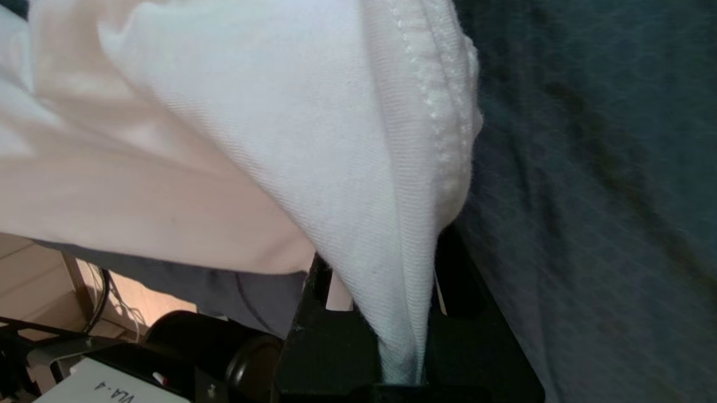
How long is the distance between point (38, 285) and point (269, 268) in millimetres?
1438

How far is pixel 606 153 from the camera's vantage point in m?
0.16

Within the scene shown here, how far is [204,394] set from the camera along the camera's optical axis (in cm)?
44.1

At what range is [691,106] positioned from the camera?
5.84 inches

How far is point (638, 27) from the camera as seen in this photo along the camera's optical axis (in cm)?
14.9

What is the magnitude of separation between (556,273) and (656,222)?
4.5 centimetres

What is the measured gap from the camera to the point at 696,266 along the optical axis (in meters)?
0.16

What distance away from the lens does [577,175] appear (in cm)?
17.1

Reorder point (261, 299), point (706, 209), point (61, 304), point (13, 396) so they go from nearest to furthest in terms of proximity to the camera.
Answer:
point (706, 209), point (261, 299), point (13, 396), point (61, 304)

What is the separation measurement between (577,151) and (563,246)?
4.4 centimetres

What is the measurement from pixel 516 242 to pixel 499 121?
0.187 ft

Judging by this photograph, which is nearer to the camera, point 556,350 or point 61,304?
point 556,350

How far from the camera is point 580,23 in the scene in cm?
15.5

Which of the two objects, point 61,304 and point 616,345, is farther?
point 61,304

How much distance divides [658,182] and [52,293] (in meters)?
1.60

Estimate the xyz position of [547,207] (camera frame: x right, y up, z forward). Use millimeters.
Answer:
(82, -2, 180)

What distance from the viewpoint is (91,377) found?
469 mm

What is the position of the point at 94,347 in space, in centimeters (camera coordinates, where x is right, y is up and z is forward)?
(-33.8, -18.6, 51.1)

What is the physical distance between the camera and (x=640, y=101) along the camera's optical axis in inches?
6.09

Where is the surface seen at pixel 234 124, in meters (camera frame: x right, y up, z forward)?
(-0.032, 0.020, 0.104)

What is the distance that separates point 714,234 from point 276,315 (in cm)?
23.1

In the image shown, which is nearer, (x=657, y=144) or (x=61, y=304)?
(x=657, y=144)

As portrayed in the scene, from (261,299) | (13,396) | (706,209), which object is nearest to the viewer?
(706,209)
